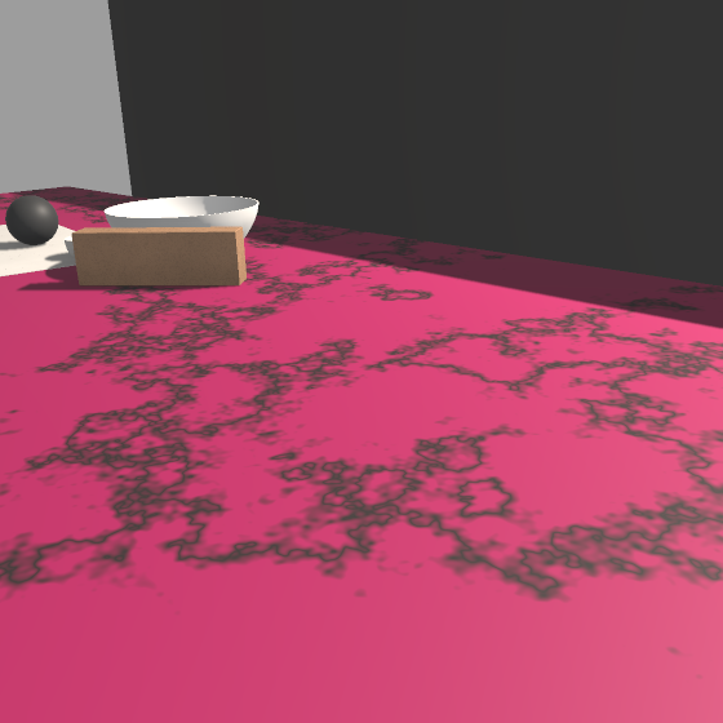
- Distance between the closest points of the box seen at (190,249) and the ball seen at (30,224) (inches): 9.2
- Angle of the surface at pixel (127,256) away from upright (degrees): 0
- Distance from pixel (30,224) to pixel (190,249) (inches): 13.8
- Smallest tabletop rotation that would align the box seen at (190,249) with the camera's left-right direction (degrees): 7
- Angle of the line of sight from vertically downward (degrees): 71
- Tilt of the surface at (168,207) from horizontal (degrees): 71
